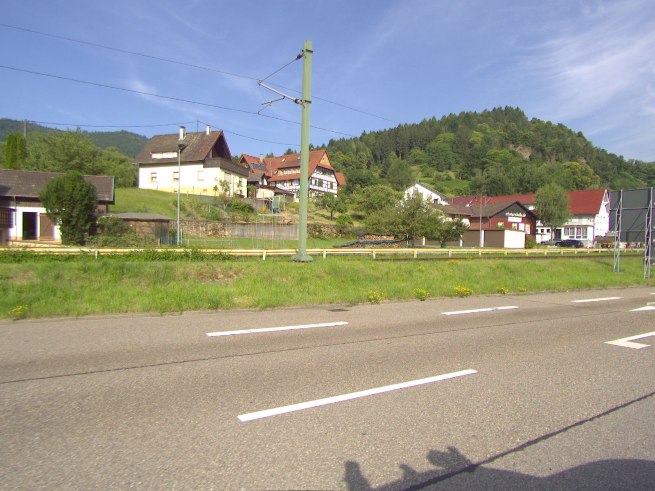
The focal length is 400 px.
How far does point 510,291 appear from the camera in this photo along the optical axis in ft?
44.8

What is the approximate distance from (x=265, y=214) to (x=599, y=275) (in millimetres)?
35361

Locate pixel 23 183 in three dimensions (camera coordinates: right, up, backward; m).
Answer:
(-22.61, 4.41, -28.88)

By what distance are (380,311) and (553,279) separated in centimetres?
1163

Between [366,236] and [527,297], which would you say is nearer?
[527,297]

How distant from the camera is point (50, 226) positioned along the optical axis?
29.8 m

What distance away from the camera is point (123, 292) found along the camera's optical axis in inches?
338

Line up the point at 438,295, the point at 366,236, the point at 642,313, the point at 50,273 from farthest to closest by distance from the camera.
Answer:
the point at 366,236, the point at 438,295, the point at 642,313, the point at 50,273

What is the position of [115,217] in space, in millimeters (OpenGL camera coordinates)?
(-15605, 1969, -28879)

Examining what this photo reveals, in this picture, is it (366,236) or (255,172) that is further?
(255,172)

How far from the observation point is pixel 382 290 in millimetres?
12010

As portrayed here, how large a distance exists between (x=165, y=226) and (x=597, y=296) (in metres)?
27.7

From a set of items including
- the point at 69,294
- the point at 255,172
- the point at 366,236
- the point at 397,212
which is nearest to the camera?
the point at 69,294

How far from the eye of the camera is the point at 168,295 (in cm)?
876

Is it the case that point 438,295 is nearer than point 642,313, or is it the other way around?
point 642,313

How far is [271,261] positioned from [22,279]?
6.25 metres

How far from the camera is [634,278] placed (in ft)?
66.1

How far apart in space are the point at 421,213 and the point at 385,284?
29358 millimetres

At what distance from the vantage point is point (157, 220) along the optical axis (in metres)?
32.8

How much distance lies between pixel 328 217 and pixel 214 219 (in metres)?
20.2

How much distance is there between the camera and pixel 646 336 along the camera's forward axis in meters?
6.90

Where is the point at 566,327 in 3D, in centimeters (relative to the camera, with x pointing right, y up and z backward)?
(438, -144, -763)

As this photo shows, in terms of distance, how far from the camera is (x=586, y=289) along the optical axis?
15.5m
